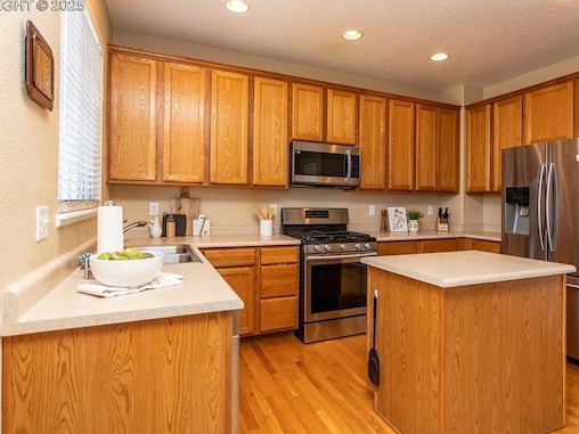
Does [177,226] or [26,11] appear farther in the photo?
[177,226]

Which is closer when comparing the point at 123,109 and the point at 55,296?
the point at 55,296

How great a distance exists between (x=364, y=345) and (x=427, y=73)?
9.54 ft

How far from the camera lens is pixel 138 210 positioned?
129 inches

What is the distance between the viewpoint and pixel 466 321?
162 centimetres

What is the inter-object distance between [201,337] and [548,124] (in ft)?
11.9

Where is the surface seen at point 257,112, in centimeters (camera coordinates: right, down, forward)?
(-28, -93, 328)

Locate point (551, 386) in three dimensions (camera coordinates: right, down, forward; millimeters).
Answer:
(1350, 875, 1822)

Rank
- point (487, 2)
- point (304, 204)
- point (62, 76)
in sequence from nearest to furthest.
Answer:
point (62, 76), point (487, 2), point (304, 204)

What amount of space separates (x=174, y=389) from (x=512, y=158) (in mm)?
3162

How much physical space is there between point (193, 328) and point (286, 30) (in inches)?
104

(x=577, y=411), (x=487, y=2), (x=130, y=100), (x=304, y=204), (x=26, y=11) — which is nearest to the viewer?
(x=26, y=11)

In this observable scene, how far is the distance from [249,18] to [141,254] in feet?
7.23

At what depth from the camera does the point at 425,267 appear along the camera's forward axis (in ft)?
5.83

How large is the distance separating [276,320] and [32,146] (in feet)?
7.65

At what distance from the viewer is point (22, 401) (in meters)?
1.00

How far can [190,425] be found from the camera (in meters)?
1.13

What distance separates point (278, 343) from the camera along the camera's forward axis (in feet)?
10.3

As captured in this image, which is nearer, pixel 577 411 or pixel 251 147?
pixel 577 411

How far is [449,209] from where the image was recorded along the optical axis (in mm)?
4412

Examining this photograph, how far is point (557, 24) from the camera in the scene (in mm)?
2733

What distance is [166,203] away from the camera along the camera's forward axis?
3.38 metres

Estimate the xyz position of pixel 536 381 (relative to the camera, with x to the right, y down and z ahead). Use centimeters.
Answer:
(124, 82, 178)
